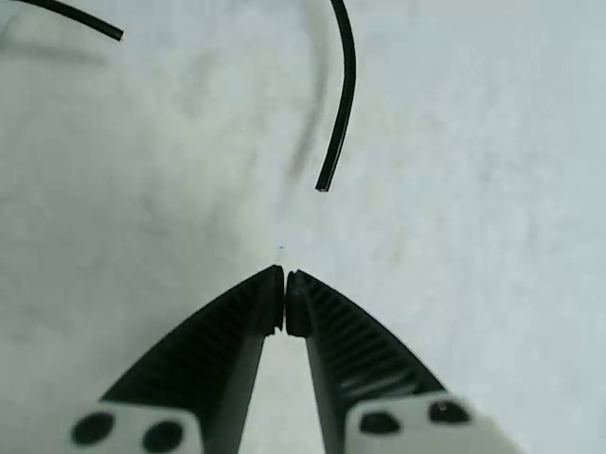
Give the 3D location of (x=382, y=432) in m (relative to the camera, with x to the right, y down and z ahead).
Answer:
(0.014, 0.036, 0.073)

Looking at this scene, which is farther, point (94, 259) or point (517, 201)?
point (517, 201)

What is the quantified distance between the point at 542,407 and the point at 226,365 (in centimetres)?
15.5

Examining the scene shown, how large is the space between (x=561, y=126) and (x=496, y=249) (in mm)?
68

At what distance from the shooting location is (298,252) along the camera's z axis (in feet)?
0.560

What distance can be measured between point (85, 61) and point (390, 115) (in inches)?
4.88

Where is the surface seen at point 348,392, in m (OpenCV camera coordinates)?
(0.010, 0.034, 0.084)

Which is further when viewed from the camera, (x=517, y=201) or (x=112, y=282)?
(x=517, y=201)

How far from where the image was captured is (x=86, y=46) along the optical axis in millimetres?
168

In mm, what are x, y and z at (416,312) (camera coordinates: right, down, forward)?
(48, 37, 176)

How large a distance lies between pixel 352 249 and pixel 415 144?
0.175 ft

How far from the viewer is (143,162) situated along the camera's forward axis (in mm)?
165

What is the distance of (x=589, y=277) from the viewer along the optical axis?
193mm

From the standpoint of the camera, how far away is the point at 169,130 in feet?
0.552

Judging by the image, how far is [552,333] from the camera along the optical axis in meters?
0.186

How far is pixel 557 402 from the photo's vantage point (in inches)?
7.20

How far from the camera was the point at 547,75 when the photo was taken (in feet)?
0.655

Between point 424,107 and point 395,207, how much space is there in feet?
0.153

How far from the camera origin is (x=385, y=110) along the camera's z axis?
18.4 cm

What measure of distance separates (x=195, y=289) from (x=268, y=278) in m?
0.049
